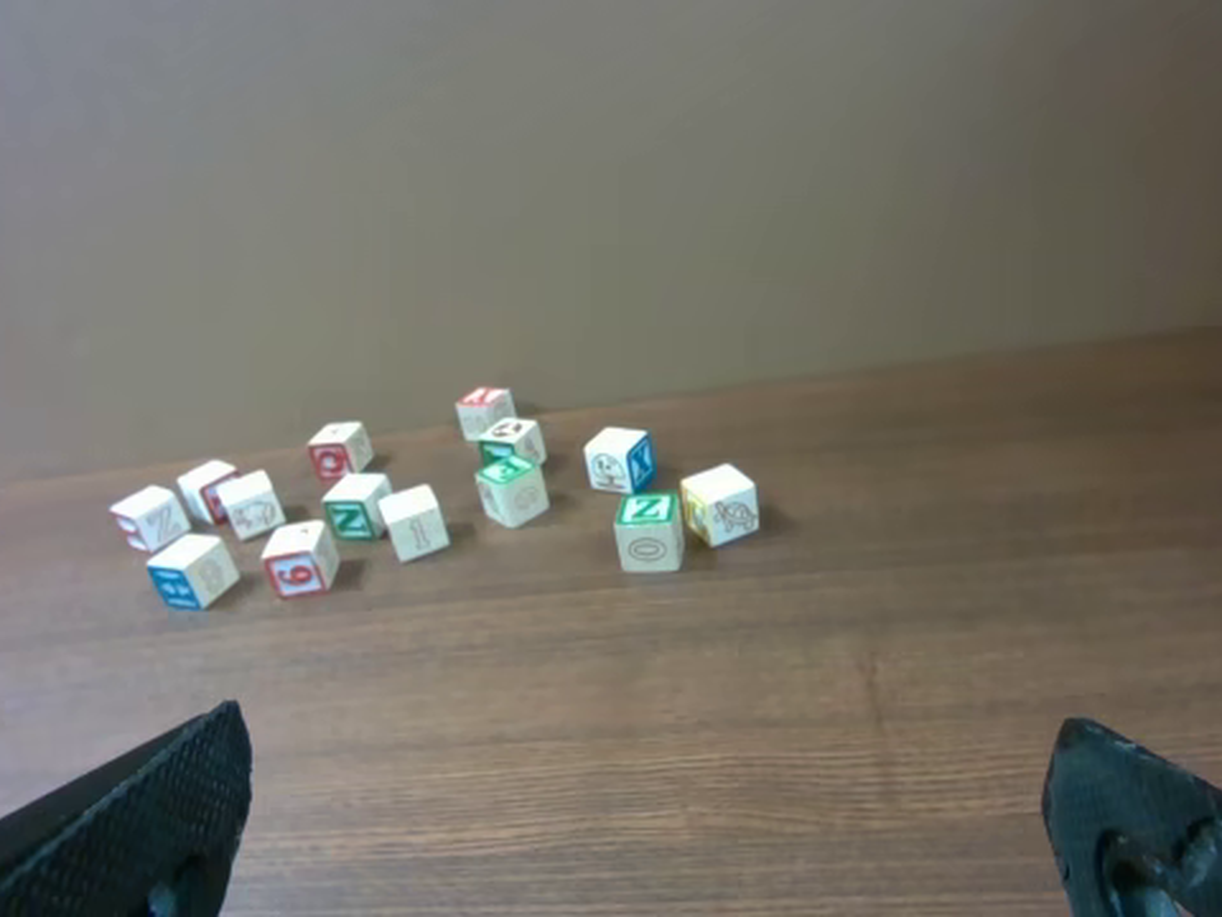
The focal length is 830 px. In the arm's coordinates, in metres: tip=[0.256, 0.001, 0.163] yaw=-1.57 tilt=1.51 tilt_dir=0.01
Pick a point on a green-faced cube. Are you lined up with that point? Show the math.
Green-faced cube: at (512, 492)
Where the gripper would land if lowered vertically: below the image
Offset right in the image ≈ -0.108 m
Offset up in the image ≈ 0.357 m
Image right, in the arm's axes = (cos(yaw), sin(yaw)) = (cos(-1.57), sin(-1.57)) = (0.001, -1.000)
Image up, in the arm's axes = (-sin(yaw), cos(yaw)) = (1.000, 0.001)
Move = offset right × image right + offset up × image up = -0.108 × (0.001, -1.000) + 0.357 × (1.000, 0.001) = (0.357, 0.108) m
New position = tip + move = (0.256, 0.001) + (0.357, 0.108) = (0.613, 0.109) m
Distance to move = √(0.357² + 0.108²) = 0.373 m
Lined up (within 0.02 m)? 0.373 ≥ 0.02, so no
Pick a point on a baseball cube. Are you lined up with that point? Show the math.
Baseball cube: at (296, 559)
Where the gripper would land if lowered vertically: below the image
Offset right in the image ≈ -0.222 m
Offset up in the image ≈ 0.305 m
Image right, in the arm's axes = (cos(yaw), sin(yaw)) = (cos(-1.57), sin(-1.57)) = (0.001, -1.000)
Image up, in the arm's axes = (-sin(yaw), cos(yaw)) = (1.000, 0.001)
Move = offset right × image right + offset up × image up = -0.222 × (0.001, -1.000) + 0.305 × (1.000, 0.001) = (0.305, 0.222) m
New position = tip + move = (0.256, 0.001) + (0.305, 0.222) = (0.561, 0.223) m
Distance to move = √(0.305² + 0.222²) = 0.377 m
Lined up (within 0.02 m)? 0.377 ≥ 0.02, so no
